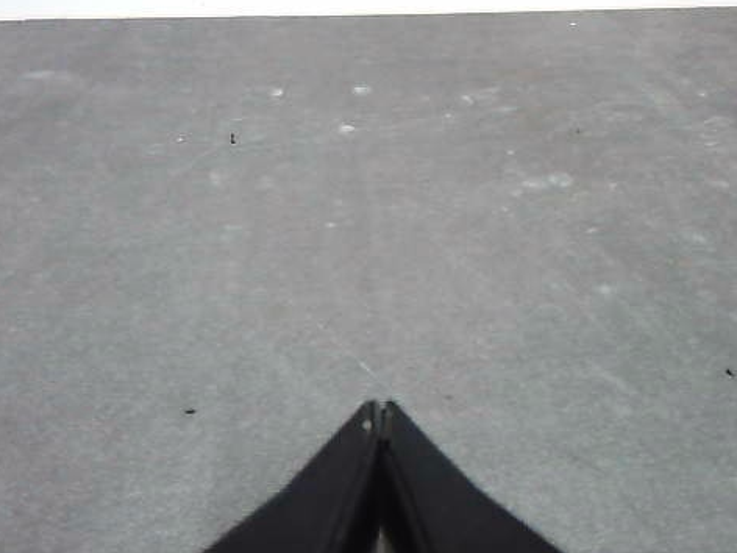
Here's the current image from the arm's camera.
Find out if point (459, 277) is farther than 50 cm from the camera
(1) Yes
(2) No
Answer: 2
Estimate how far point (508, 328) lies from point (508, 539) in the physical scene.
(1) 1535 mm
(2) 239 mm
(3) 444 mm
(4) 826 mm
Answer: 2
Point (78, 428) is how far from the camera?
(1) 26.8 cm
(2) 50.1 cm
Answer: 1
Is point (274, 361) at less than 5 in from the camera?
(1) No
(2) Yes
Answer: 1
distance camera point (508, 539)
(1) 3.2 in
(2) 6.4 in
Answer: 1
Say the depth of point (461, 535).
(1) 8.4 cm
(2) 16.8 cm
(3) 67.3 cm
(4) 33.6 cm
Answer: 1
